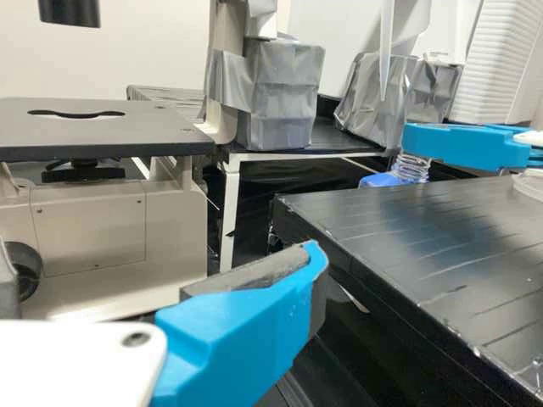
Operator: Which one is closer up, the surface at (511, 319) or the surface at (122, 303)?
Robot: the surface at (511, 319)
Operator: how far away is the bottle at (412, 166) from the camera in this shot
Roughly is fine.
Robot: 39 centimeters
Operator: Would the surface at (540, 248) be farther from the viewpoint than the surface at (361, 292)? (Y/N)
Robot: Y
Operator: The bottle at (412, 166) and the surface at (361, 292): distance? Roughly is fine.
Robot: 22 centimeters
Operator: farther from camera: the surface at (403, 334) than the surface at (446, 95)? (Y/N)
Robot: N
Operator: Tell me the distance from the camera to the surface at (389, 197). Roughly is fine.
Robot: 32 centimeters
